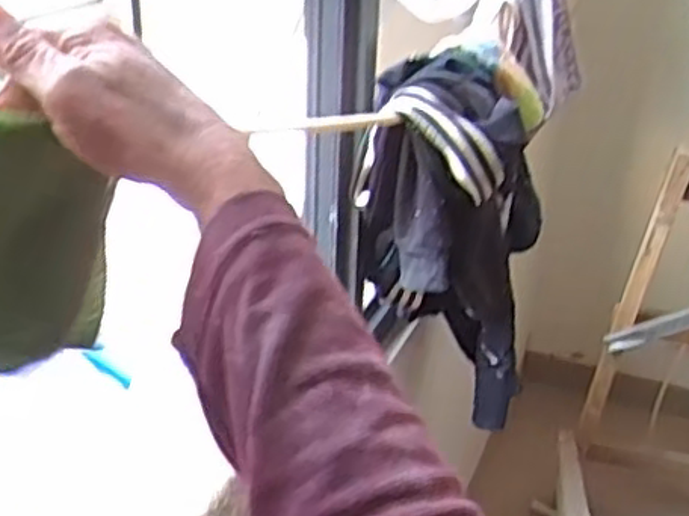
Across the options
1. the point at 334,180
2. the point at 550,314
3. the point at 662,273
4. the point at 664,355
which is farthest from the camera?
the point at 550,314

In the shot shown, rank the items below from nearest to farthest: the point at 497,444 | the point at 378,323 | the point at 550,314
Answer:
1. the point at 378,323
2. the point at 550,314
3. the point at 497,444

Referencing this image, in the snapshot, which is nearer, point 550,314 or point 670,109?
point 670,109

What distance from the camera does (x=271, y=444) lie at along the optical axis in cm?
32.3

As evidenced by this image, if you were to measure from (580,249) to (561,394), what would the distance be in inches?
15.16

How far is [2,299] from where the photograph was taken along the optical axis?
43.3 cm

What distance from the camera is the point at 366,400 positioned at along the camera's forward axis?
1.062 feet

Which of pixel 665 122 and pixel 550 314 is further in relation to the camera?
pixel 550 314

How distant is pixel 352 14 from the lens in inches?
33.07

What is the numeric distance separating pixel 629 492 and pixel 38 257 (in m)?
1.531

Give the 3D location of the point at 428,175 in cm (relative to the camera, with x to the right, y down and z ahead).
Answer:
(8.5, -8.3, 89.1)

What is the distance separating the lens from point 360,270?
97.5 cm

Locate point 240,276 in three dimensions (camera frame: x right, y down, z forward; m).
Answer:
(-0.040, 0.007, 0.345)

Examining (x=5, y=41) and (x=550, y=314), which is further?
(x=550, y=314)

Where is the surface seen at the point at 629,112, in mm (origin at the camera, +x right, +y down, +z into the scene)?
(619, -316, 1918)

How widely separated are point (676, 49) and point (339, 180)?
1.139 metres

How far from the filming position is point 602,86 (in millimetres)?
2032

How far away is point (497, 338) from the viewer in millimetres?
1145

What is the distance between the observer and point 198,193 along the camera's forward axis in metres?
0.357

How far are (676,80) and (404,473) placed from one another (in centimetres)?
164.7

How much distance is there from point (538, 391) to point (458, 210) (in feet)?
5.004

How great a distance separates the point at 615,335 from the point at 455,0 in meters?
0.737

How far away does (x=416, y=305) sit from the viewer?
1090mm
